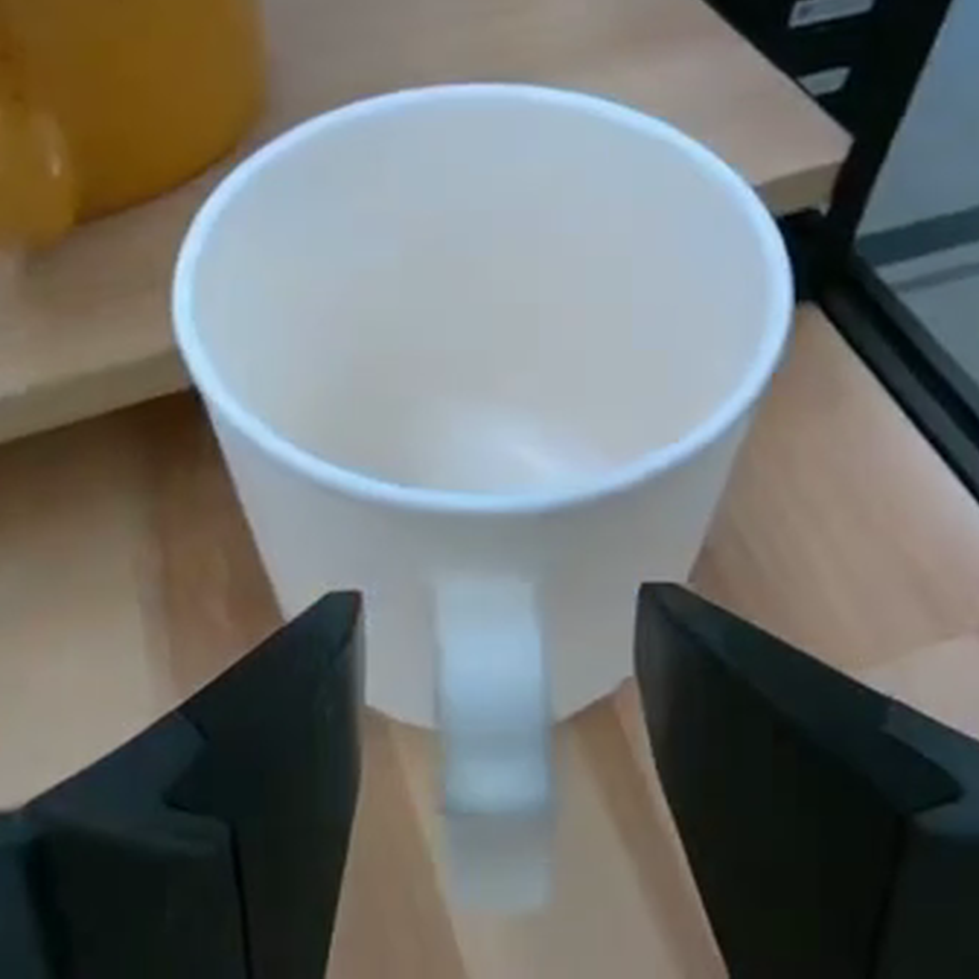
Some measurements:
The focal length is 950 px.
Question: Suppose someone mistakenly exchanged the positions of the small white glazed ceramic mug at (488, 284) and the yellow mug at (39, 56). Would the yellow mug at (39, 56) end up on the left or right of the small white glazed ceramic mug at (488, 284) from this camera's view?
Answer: Right

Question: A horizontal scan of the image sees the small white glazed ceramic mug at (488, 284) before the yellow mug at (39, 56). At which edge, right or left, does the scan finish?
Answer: Left

